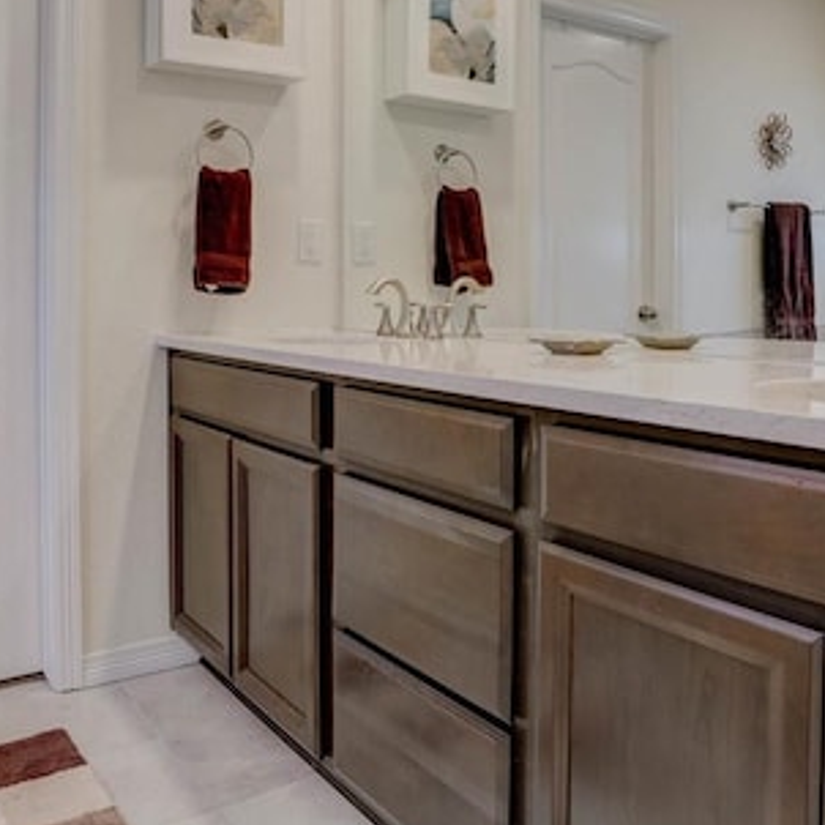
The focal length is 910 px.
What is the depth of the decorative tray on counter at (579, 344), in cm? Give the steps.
Edges: (532, 340), (617, 343)
Physical size ~ 15.8 cm
Apparent size = sqrt((617 - 532)**2 + (343 - 340)**2) = 85 px
Distance from the camera = focal length * physical size / apparent size = 910 * 15.8 / 85 = 169.2 cm
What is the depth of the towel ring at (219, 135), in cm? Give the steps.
Edges: (195, 147), (254, 147)
Physical size ~ 15.6 cm
Apparent size = 254 - 195 = 59 px
Distance from the camera = focal length * physical size / apparent size = 910 * 15.6 / 59 = 240.6 cm
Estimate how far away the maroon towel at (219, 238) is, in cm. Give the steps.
Edges: (224, 168), (220, 293)
Physical size ~ 32.0 cm
Apparent size = sqrt((224 - 220)**2 + (293 - 168)**2) = 125 px
Distance from the camera = focal length * physical size / apparent size = 910 * 32.0 / 125 = 233.0 cm
